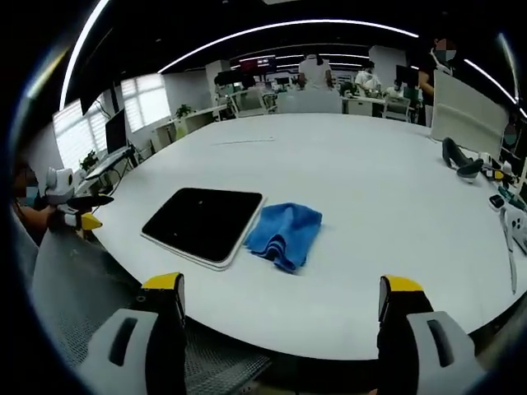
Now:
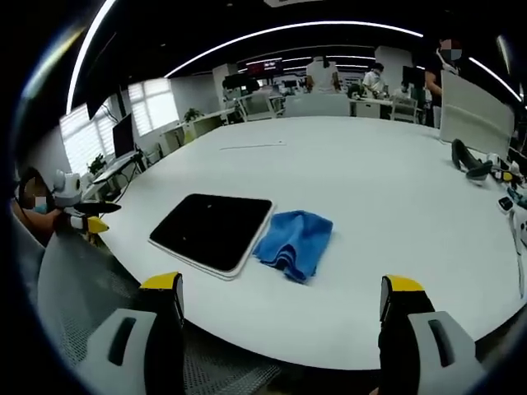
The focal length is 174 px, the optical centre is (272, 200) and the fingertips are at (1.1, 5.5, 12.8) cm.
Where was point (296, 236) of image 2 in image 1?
[286, 227]
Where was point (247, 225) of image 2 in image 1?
[238, 217]
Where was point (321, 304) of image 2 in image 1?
[312, 293]
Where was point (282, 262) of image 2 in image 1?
[273, 253]
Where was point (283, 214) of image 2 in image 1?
[273, 206]
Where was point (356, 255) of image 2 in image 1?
[346, 246]
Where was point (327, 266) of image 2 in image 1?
[317, 256]
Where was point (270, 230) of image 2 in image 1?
[260, 221]
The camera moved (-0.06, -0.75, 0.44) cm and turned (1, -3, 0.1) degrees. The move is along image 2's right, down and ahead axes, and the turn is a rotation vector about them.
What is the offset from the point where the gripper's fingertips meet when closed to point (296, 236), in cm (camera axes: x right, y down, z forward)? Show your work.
In image 1: (286, 227)
Lens distortion: small
Corrected for the turn = (286, 227) rotated by (-1, 3, -0.1) degrees = (295, 230)
Disparity in y = 230 - 236 = -6 px, too small to triangulate
Depth by eye: about 21.3 cm
Right of the camera: about 3.1 cm
Down from the camera: about 4.6 cm
Offset = (right, down, depth) - fingertips = (3.1, 4.6, 21.3) - (1.1, 5.5, 12.8) = (2.0, -0.9, 8.5) cm
If I closed now, would that point be between the fingertips? no
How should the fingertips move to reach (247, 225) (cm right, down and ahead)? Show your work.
In image 1: (238, 217)
Lens distortion: small
Corrected for the turn = (238, 217) rotated by (-1, 3, -0.1) degrees = (247, 220)
Disparity in y = 220 - 225 = -5 px, too small to triangulate
Depth by eye: about 27.4 cm
Right of the camera = (x - centre x) * depth / focal length = (247 - 272) * 27.4 / 174 = -3.9 cm
Down from the camera = (y - centre y) * depth / focal length = (225 - 200) * 27.4 / 174 = 3.9 cm
Offset = (right, down, depth) - fingertips = (-3.9, 3.9, 27.4) - (1.1, 5.5, 12.8) = (-5.0, -1.6, 14.6) cm
If I closed now, would that point be between the fingertips? no
